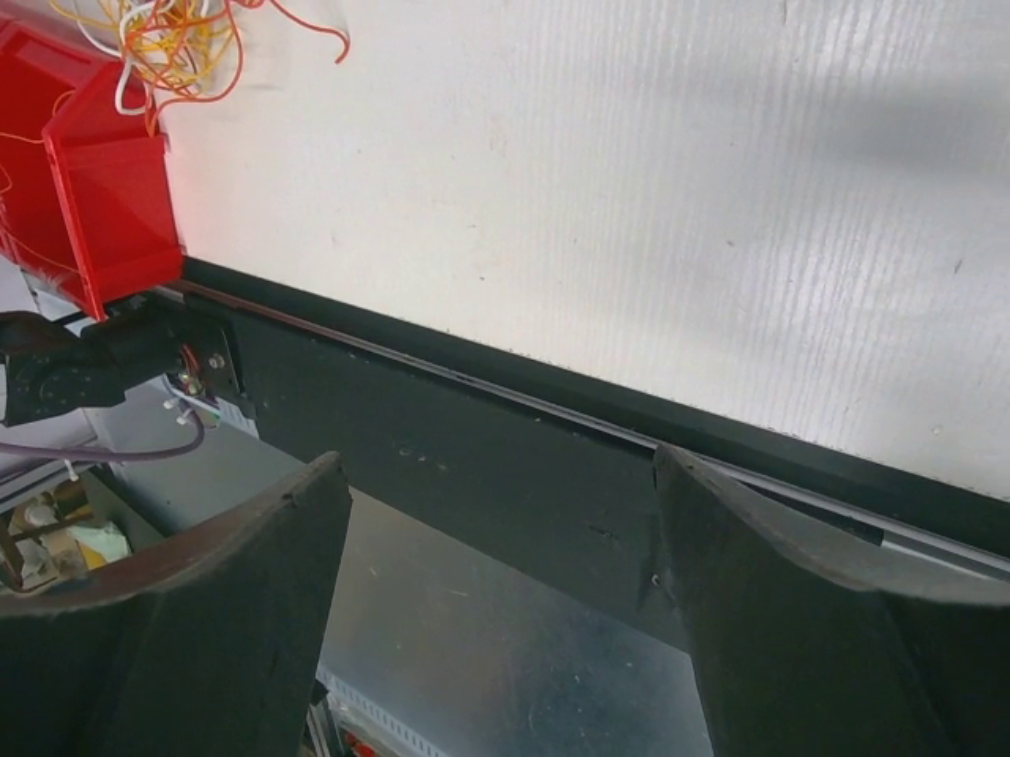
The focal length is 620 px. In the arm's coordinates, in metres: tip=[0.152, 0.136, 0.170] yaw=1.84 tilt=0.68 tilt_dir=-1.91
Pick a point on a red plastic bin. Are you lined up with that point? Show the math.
Red plastic bin: pixel (86, 205)
Going straight down, the gripper lands at: (711, 272)
Gap right in the image ≈ -0.420 m
Gap up in the image ≈ -0.011 m (as if seen from straight overhead; perspective puts the point's pixel above the landing spot)
Image right, in the arm's axes = (cos(yaw), sin(yaw)) = (cos(1.84), sin(1.84)) = (-0.266, 0.964)
Image up, in the arm's axes = (-sin(yaw), cos(yaw)) = (-0.964, -0.266)
Move = gap right × image right + gap up × image up = -0.420 × (-0.266, 0.964) + (-0.011) × (-0.964, -0.266) = (0.122, -0.402) m
Goal = tip + move = (0.152, 0.136) + (0.122, -0.402) = (0.274, -0.266) m
Length of the move = √(0.122² + (-0.402)²) = 0.420 m
Lined up (within 0.02 m)? 0.420 ≥ 0.02, so no
